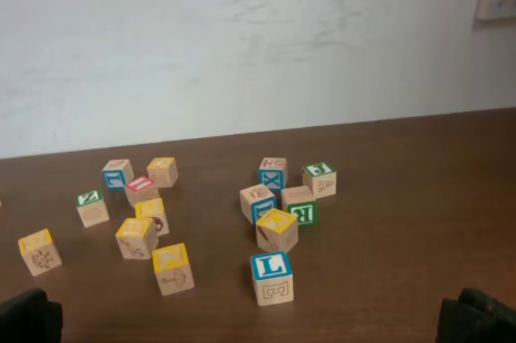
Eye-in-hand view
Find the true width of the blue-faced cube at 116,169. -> Just about 4 cm.
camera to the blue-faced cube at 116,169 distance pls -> Close to 52 cm.
